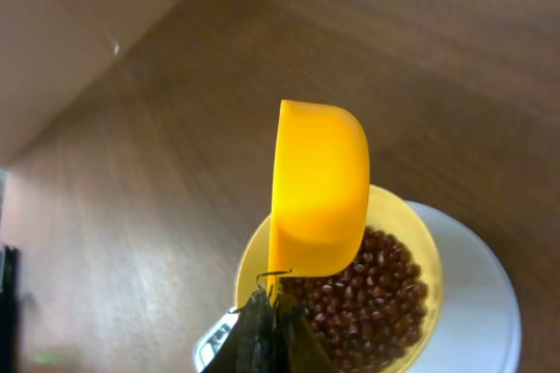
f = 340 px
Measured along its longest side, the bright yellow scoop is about 63 mm.
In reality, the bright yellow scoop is 33 mm wide.
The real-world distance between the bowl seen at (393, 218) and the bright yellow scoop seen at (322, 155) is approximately 110 mm.
